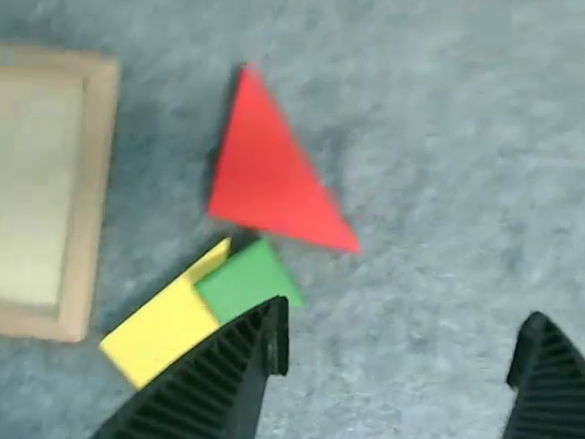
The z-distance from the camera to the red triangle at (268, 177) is 21 centimetres.
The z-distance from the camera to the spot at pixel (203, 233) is 21 centimetres.
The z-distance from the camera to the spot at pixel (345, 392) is 22 centimetres.
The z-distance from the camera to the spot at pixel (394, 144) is 22 centimetres.
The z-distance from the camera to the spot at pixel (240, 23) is 22 centimetres.
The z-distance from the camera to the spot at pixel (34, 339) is 21 centimetres.
